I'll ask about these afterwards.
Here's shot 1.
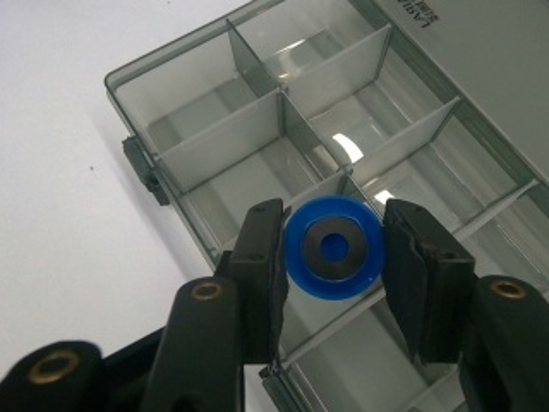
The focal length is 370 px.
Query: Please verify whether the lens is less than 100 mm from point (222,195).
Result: nope
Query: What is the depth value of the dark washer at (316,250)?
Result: 87 mm
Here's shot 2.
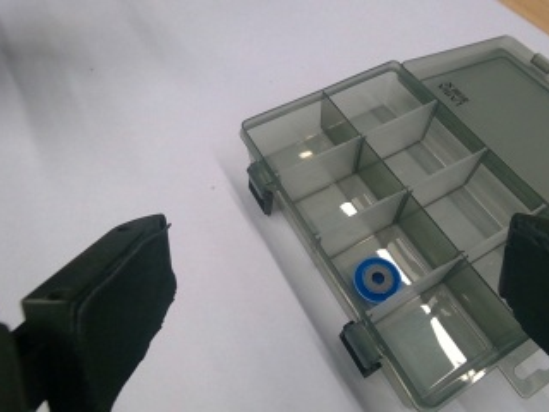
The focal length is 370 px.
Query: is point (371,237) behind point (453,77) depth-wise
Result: nope
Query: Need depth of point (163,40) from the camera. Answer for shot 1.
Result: 231 mm
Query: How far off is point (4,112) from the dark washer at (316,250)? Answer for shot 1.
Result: 218 mm
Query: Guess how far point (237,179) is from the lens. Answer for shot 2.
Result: 279 mm
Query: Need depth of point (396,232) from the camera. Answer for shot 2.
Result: 245 mm
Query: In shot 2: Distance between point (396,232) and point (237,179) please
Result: 120 mm
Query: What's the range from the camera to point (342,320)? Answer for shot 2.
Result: 221 mm
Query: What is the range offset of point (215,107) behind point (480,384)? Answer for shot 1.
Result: 151 mm
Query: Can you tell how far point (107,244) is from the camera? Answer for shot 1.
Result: 192 mm
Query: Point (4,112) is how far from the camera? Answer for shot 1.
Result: 219 mm
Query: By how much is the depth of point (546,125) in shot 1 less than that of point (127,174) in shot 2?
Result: 96 mm
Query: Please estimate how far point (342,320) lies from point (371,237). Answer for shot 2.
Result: 58 mm
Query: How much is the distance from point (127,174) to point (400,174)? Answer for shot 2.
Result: 204 mm
